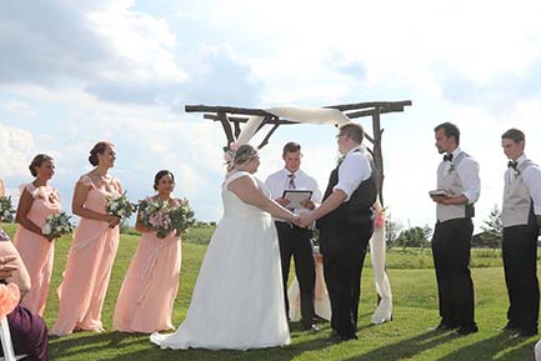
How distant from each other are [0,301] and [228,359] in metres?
3.39

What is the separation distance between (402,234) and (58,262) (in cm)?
1581

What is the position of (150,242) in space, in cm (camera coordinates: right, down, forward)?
(-154, 81, 975)

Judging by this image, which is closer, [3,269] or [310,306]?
[3,269]

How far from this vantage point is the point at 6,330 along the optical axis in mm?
4846

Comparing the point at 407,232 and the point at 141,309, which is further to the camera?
the point at 407,232

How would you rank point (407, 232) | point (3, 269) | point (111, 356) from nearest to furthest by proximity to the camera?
point (3, 269)
point (111, 356)
point (407, 232)

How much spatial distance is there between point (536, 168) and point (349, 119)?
4519 mm

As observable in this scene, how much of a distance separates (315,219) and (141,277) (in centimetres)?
245

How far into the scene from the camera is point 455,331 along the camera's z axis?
31.2 ft

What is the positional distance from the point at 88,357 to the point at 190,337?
3.62ft

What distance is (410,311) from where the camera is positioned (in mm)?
12013

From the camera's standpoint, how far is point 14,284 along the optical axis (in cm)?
492

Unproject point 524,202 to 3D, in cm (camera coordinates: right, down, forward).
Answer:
(317, 28, 928)

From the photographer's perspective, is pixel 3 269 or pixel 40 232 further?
pixel 40 232

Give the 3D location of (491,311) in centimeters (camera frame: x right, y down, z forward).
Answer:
(369, 219, 1236)

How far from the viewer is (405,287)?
15.7 meters

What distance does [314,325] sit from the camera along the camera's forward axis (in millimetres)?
9960

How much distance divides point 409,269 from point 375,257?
32.6 ft

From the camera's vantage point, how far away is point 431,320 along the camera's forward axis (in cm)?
1075

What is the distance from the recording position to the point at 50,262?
9.71m

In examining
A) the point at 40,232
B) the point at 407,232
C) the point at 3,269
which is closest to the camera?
the point at 3,269

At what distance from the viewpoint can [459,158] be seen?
9493 mm
